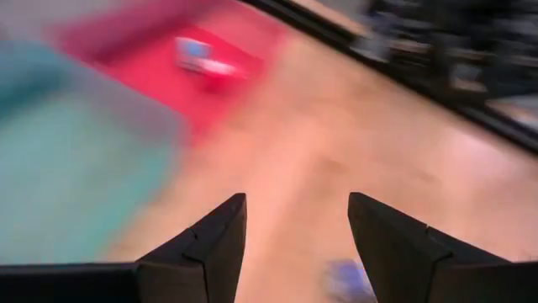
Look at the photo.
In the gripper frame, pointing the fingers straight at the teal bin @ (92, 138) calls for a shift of 207 millimeters left and 29 millimeters down.
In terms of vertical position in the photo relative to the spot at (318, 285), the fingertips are further up.
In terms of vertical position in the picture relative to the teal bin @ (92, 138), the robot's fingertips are further down.
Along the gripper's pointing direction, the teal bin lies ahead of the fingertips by 188 millimeters.
